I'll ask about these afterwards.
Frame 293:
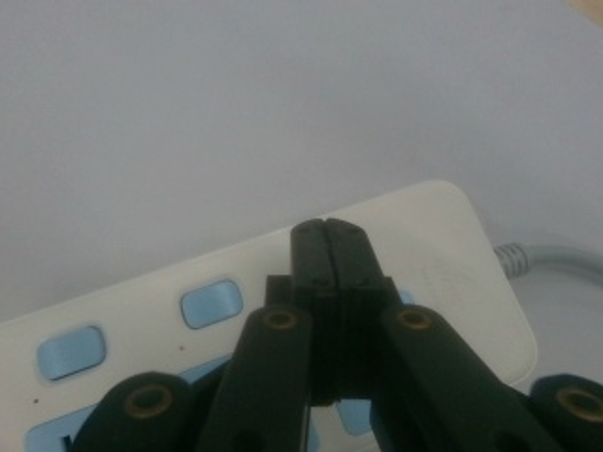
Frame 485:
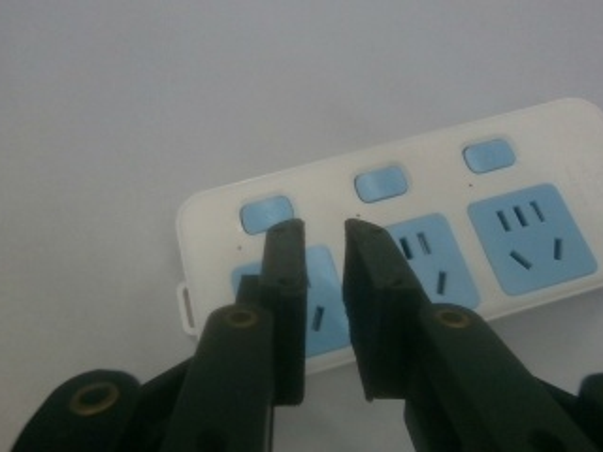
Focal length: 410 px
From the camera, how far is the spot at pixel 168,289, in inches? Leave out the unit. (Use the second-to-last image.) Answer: 4.9
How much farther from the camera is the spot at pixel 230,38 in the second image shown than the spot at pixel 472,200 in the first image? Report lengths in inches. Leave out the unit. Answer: 1.1
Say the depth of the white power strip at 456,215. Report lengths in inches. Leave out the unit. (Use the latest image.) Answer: 5.6
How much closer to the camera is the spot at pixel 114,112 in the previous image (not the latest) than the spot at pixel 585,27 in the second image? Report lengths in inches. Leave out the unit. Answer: 1.7
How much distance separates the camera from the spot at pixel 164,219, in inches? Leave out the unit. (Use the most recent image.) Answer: 6.8
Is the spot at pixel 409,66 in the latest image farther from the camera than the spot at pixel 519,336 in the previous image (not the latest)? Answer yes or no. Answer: yes
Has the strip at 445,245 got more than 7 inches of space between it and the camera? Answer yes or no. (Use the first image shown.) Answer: no
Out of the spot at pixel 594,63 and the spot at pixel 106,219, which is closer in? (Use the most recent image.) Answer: spot at pixel 106,219
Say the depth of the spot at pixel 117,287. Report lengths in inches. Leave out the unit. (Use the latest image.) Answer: 6.4
